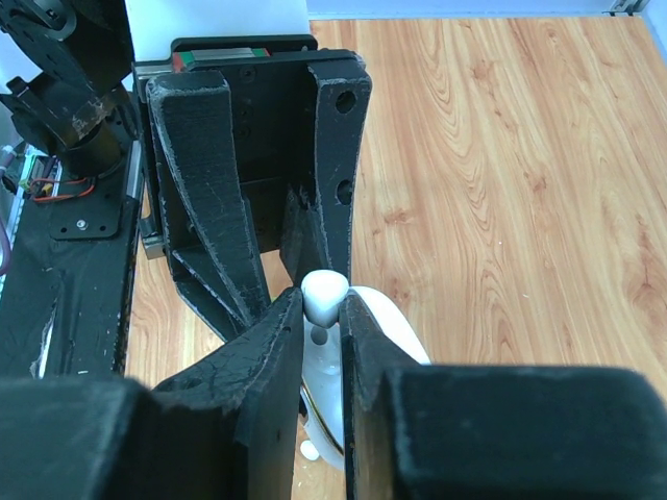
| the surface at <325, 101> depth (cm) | 14.4 |
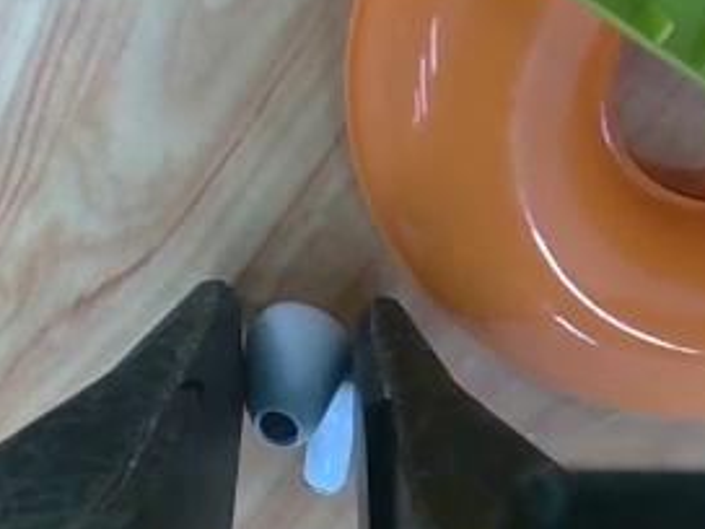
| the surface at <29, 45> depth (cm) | 13.3 |
